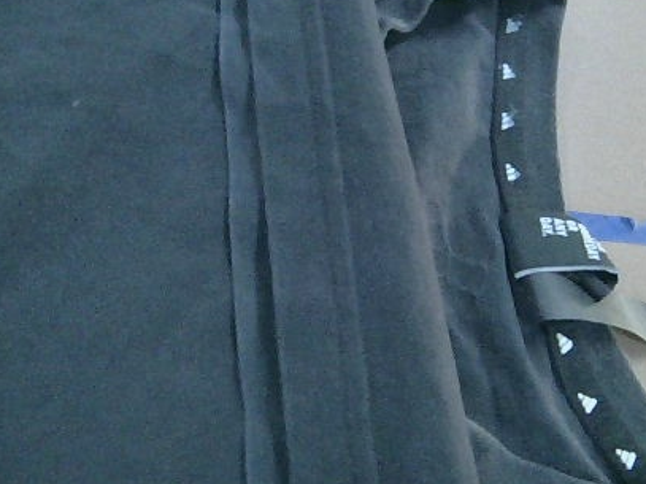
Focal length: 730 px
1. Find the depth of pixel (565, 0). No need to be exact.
264 millimeters.
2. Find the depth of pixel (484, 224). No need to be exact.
226 millimeters.
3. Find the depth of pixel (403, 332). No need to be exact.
193 millimeters.
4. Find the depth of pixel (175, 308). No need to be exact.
192 millimeters.
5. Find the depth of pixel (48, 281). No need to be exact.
184 millimeters.
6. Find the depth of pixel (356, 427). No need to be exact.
185 millimeters.
